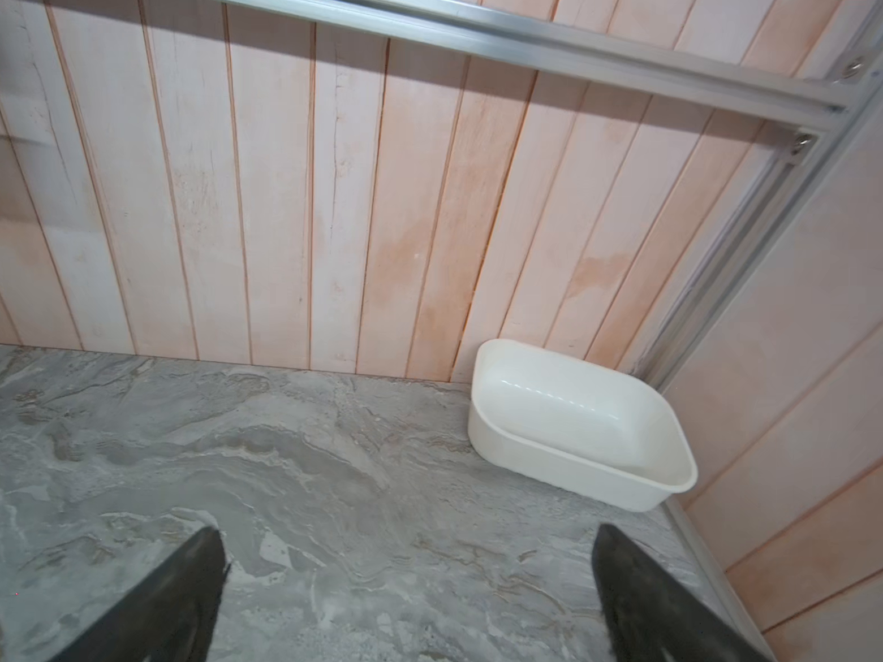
What lateral offset separates the storage box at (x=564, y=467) from the gripper's fingertips?
Options: right by 166 millimetres | left by 166 millimetres
Answer: right by 166 millimetres
how far forward must the claw go to be level with the storage box
Options: 161 millimetres | 247 millimetres
Answer: 247 millimetres
